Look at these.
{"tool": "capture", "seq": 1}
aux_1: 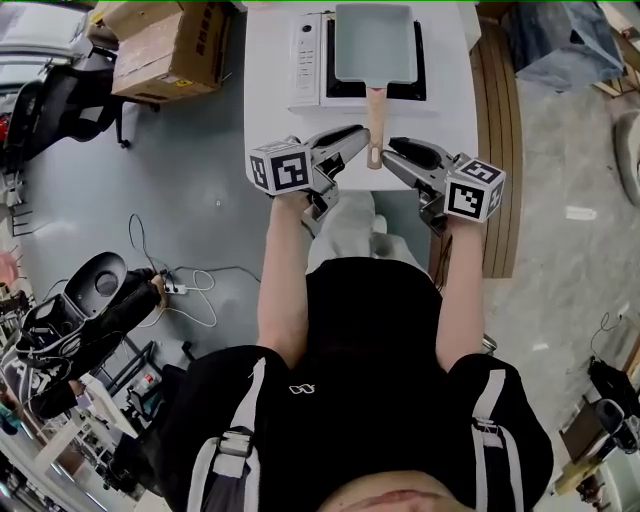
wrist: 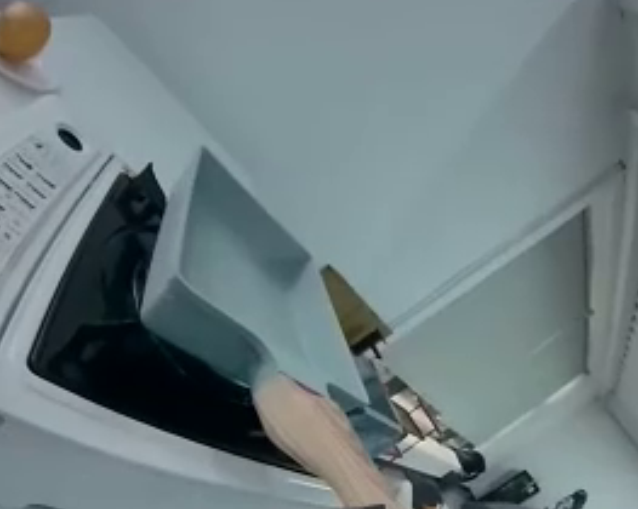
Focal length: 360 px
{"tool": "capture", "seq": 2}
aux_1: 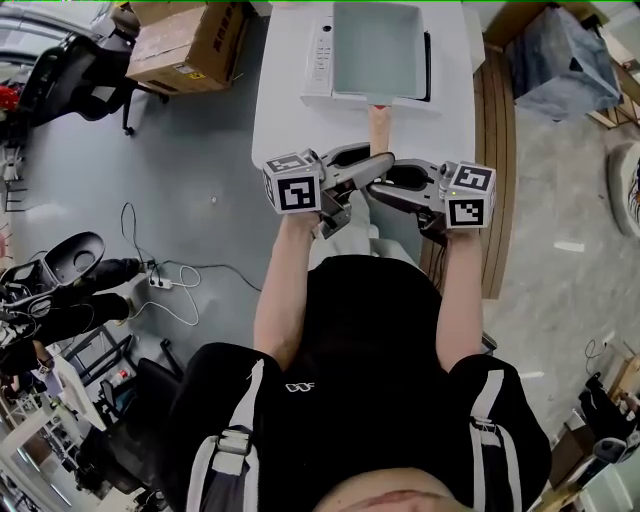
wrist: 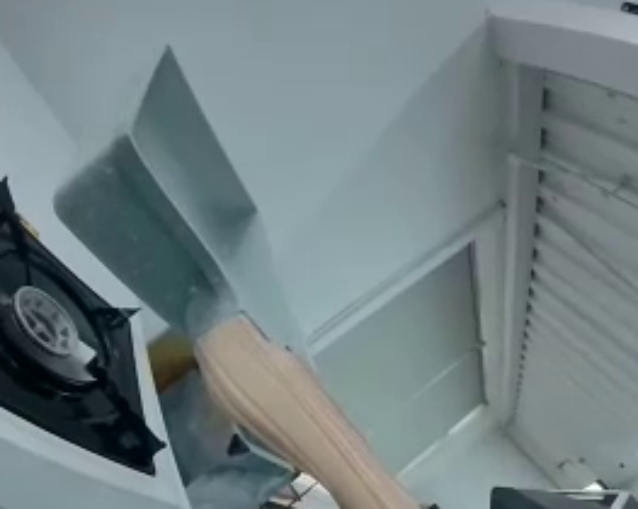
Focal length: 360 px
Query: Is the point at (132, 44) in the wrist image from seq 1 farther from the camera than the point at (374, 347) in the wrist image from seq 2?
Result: No
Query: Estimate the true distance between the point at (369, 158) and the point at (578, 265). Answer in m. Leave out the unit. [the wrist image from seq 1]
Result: 2.20
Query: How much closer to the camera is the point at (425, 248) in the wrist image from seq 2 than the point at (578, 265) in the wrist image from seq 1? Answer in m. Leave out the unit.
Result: 0.42
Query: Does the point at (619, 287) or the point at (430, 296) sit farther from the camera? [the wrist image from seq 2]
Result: point at (430, 296)
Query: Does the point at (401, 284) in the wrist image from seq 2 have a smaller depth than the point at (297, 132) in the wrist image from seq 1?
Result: No
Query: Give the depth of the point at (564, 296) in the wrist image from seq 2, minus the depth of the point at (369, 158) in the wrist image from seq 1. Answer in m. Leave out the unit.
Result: 0.97
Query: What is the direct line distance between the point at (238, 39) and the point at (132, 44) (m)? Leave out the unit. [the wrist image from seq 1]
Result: 0.30
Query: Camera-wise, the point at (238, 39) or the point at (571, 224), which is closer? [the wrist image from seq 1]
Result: point at (238, 39)
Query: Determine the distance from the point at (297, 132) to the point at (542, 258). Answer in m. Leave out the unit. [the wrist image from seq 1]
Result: 1.98
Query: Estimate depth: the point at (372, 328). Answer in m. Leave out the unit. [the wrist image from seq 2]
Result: 2.51
